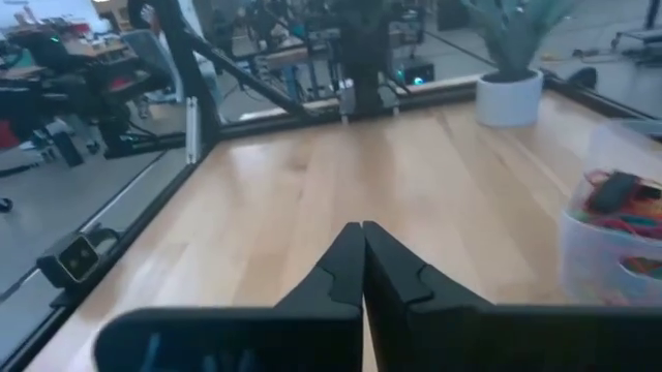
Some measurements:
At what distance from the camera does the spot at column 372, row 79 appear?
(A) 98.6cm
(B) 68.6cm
(B)
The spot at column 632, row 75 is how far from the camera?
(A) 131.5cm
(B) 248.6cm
(B)
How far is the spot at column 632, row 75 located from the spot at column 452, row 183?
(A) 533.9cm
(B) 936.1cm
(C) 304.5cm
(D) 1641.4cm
(C)
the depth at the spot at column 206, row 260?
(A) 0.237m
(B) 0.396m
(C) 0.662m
(B)
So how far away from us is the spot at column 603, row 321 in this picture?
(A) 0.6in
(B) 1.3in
(B)
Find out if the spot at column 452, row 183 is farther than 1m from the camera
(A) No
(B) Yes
(A)
